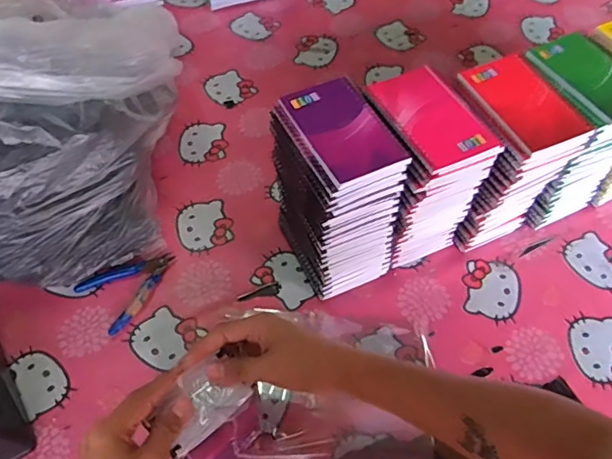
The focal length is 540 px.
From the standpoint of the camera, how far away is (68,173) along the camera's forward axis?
0.624 metres

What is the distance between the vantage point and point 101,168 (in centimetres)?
65.6

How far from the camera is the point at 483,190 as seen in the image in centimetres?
62.6

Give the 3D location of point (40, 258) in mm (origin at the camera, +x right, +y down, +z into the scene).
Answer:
(-314, 35, 640)

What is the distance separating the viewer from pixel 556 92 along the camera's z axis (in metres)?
0.609

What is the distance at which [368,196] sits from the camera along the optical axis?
55.2cm

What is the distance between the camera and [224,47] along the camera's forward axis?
38.21 inches

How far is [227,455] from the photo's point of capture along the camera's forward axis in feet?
1.914

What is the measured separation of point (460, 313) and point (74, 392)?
1.546 feet

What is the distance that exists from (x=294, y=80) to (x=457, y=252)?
413 millimetres

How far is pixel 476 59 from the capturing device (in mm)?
965

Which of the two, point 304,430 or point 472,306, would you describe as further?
point 472,306

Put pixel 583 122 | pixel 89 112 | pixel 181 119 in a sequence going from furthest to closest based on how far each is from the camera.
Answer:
pixel 181 119 → pixel 89 112 → pixel 583 122

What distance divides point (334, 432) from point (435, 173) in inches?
12.10

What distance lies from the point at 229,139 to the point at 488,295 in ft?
1.457

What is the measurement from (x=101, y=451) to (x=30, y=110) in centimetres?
38.3

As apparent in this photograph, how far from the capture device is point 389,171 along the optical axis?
1.759 ft

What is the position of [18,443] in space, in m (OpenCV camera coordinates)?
(-0.288, 0.214, 0.540)

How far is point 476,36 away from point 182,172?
60.4cm

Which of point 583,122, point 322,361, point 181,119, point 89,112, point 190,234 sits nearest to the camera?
point 322,361

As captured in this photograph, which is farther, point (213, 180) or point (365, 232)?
point (213, 180)

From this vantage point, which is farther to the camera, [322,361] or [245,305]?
[245,305]

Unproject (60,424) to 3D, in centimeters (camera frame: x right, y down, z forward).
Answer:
(-27.2, 21.6, 59.8)
